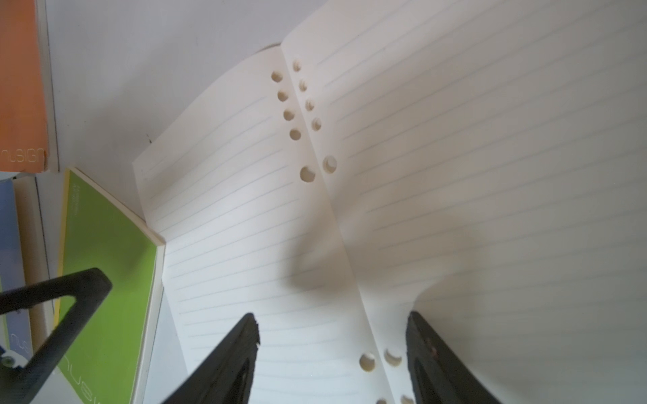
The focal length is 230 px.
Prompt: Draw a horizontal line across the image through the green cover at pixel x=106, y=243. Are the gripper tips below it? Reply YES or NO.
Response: YES

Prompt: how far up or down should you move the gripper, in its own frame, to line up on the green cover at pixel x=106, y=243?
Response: 0.027 meters down

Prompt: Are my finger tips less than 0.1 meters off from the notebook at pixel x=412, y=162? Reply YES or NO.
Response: YES

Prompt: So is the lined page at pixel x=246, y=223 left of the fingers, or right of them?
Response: left

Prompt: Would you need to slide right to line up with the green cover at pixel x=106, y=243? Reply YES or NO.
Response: NO

